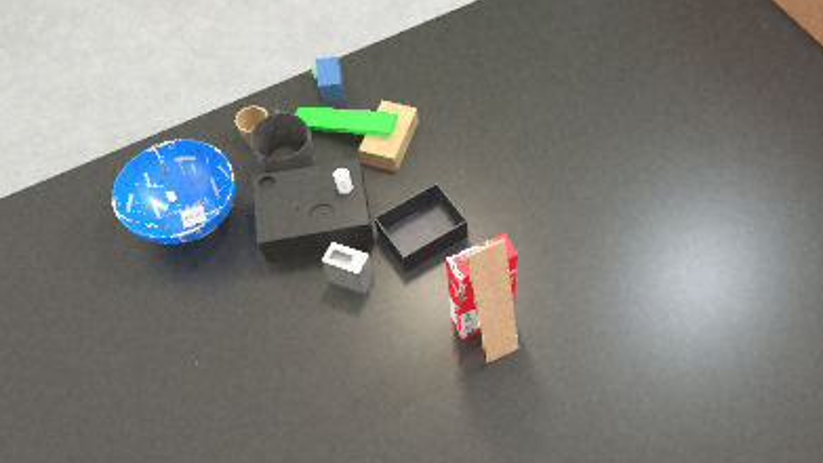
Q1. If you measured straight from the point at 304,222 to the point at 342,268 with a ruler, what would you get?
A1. ~4.2 inches.

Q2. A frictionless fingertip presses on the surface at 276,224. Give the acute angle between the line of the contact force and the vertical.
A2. ~0 deg.

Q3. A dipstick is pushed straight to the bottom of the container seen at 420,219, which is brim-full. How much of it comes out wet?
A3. ~1.8 inches.

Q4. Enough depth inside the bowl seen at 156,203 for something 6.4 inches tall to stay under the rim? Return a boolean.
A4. False

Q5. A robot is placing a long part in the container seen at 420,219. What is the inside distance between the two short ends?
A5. ~4.5 inches.

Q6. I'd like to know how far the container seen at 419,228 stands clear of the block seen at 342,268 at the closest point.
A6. ~1.8 inches.

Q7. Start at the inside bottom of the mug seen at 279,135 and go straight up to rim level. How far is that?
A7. ~2.9 inches.

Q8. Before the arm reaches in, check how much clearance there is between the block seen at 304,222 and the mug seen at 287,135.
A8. ~0.4 inches.

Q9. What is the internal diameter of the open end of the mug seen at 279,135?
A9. ~3.7 inches.

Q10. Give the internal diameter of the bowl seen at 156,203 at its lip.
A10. ~7.2 inches.

